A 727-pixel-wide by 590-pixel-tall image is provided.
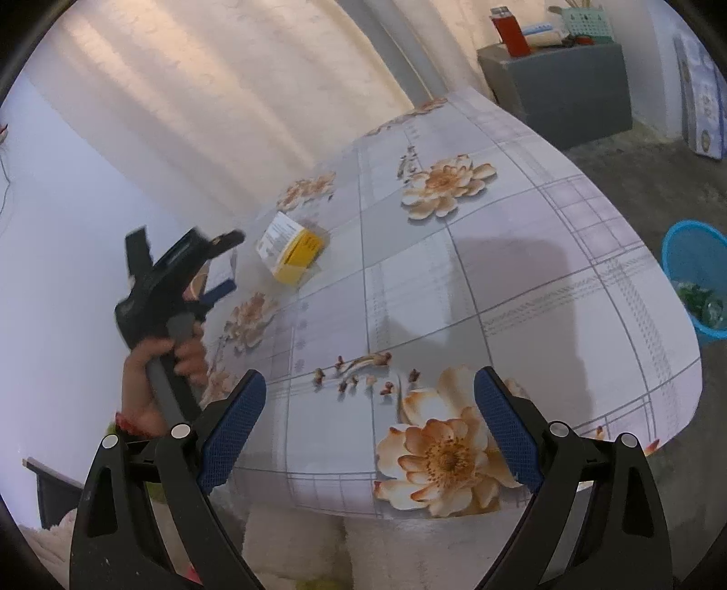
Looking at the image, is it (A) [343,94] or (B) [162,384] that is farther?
(A) [343,94]

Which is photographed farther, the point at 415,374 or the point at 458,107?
the point at 458,107

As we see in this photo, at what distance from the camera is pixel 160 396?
189mm

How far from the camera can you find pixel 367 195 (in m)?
0.37

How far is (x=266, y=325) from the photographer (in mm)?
352

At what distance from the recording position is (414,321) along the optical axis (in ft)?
0.76

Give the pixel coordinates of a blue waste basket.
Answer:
(696, 277)

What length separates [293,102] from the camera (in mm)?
840

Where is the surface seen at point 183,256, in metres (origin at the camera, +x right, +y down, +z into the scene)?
(-0.171, -0.038, 0.212)

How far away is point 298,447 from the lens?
229mm

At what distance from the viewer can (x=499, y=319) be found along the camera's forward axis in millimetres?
186

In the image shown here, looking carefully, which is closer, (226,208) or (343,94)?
(343,94)

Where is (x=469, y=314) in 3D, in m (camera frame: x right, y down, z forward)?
(0.074, 0.012, 0.203)

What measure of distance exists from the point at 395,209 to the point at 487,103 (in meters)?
0.26

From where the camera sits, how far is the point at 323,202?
0.44 meters

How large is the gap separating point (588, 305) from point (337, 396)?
0.21 metres

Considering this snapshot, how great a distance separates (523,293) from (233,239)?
0.28m

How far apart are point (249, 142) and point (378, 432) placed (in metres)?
1.23
